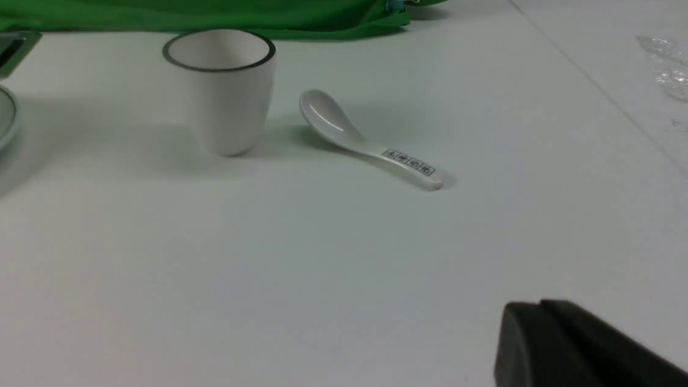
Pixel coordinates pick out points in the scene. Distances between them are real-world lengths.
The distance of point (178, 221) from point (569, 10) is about 596 mm.
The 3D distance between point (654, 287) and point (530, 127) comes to 185 mm.
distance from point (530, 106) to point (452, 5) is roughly 273 mm
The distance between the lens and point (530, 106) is 505 mm.
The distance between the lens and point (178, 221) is 359 mm.
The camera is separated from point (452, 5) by 722 mm.
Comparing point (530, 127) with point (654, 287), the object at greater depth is point (530, 127).
